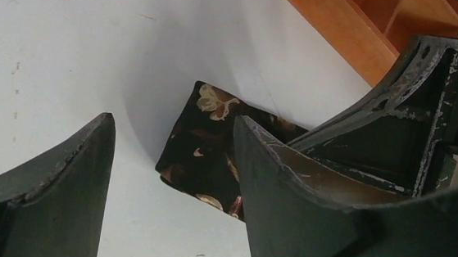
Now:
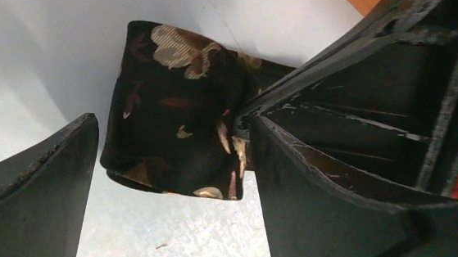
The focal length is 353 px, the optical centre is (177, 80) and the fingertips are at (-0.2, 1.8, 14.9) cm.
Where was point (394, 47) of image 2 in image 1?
[386, 119]
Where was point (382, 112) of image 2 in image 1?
[377, 168]
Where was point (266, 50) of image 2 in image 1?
[300, 118]
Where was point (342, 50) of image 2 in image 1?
[348, 118]
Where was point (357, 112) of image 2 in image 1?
[358, 167]
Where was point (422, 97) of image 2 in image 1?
[407, 159]
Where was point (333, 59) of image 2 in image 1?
[340, 124]
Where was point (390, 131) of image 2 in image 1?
[382, 182]
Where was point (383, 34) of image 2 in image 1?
[377, 109]
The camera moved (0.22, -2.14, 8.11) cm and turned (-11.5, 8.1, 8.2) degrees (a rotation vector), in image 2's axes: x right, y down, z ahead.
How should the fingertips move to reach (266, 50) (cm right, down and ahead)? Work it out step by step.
In image 1: (300, 118)
Lens distortion: small
With the camera's turn undone = (300, 118) rotated by (11.5, -8.1, -8.2) degrees = (246, 33)
Shift in x = 246 - 266 = -20 px
Pixels from centre = 246 - 177 = 69 px
Depth = (focal length * move right - pixels from centre * move ahead) / shift = (353 * 0.22 - 69 * 8.11) / (-20) = (77.66 - 559.59) / (-20) = -481.93 / (-20) = 24.1 cm
Right of the camera = (x - centre x) * depth / focal length = (266 - 177) * 24.1 / 353 = 6.1 cm
Down from the camera = (y - centre y) * depth / focal length = (50 - 80) * 24.1 / 353 = -2.0 cm
Offset = (right, down, depth) - fingertips = (6.1, -2.0, 24.1) - (-0.2, 1.8, 14.9) = (6.3, -3.8, 9.2) cm
Between the fingers? no
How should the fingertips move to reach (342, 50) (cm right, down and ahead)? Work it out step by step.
In image 1: (348, 118)
Lens distortion: small
With the camera's turn undone = (348, 118) rotated by (11.5, -8.1, -8.2) degrees = (289, 27)
Shift in x = 289 - 342 = -53 px
Pixels from centre = 289 - 177 = 112 px
Depth = (focal length * move right - pixels from centre * move ahead) / shift = (353 * 0.22 - 112 * 8.11) / (-53) = (77.66 - 908.32) / (-53) = -830.66 / (-53) = 15.7 cm
Right of the camera = (x - centre x) * depth / focal length = (342 - 177) * 15.7 / 353 = 7.3 cm
Down from the camera = (y - centre y) * depth / focal length = (50 - 80) * 15.7 / 353 = -1.3 cm
Offset = (right, down, depth) - fingertips = (7.3, -1.3, 15.7) - (-0.2, 1.8, 14.9) = (7.5, -3.1, 0.8) cm
Between the fingers? no
